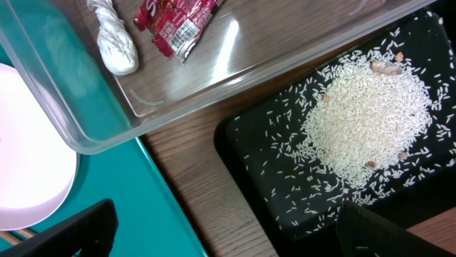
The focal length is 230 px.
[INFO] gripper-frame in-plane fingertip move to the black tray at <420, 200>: Right 0.210 meters, then down 0.104 meters
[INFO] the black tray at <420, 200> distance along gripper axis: 0.122 meters
